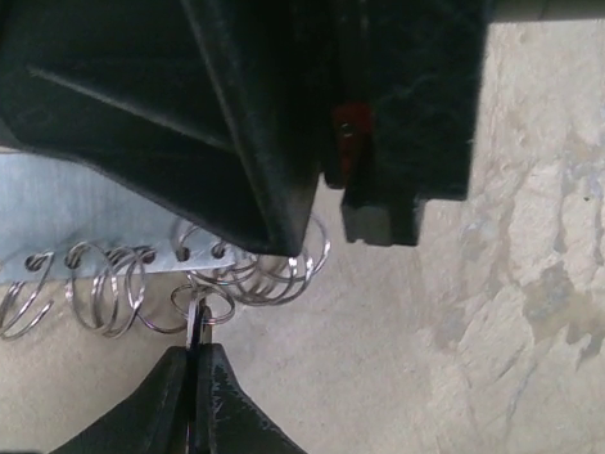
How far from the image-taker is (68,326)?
0.141 meters

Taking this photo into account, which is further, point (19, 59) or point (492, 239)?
point (492, 239)

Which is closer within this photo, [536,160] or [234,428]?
[234,428]

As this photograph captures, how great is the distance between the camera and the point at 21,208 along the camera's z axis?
134 mm

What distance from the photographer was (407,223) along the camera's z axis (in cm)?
7.3

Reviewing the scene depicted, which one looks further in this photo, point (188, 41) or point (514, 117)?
point (514, 117)

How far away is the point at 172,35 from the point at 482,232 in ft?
0.490

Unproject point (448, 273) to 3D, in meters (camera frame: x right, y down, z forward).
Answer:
(0.049, 0.016, 0.196)

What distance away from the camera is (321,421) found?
0.179 metres

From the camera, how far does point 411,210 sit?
0.232ft

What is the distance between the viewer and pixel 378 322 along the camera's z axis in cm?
18.5

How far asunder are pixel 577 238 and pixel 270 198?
0.180 metres

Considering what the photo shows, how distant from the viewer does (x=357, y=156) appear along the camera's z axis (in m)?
0.080

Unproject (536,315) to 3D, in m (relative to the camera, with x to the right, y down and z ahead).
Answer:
(0.086, 0.033, 0.216)

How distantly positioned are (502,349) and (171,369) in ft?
0.453

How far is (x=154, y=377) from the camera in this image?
0.367 feet

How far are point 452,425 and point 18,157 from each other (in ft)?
0.556

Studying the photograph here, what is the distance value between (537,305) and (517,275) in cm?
1.6

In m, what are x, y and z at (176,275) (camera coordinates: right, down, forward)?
(-0.036, 0.014, 0.153)

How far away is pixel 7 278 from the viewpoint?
13.3 cm

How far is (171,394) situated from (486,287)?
13.6cm

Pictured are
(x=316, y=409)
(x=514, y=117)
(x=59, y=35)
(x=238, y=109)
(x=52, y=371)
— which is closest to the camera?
(x=238, y=109)

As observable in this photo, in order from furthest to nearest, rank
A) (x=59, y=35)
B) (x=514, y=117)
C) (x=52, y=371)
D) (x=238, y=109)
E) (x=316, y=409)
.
1. (x=514, y=117)
2. (x=316, y=409)
3. (x=52, y=371)
4. (x=59, y=35)
5. (x=238, y=109)
